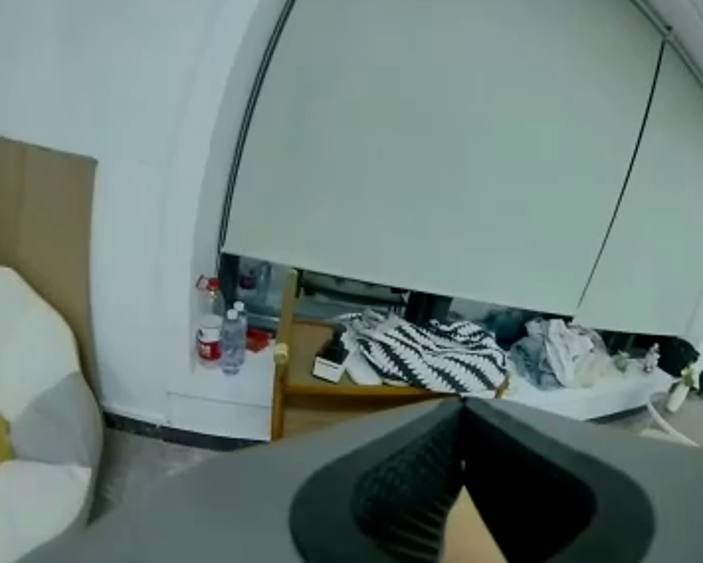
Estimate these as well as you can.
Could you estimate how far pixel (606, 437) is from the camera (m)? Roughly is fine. 0.05
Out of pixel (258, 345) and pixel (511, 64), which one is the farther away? pixel (258, 345)
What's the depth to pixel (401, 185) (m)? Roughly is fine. 1.06
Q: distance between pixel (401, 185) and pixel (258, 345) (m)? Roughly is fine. 0.86
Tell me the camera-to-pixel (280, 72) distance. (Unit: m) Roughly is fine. 0.90
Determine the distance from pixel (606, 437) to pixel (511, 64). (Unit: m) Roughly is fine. 1.32
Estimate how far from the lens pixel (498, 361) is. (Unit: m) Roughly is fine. 0.80
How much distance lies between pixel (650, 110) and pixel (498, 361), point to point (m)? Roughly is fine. 1.64
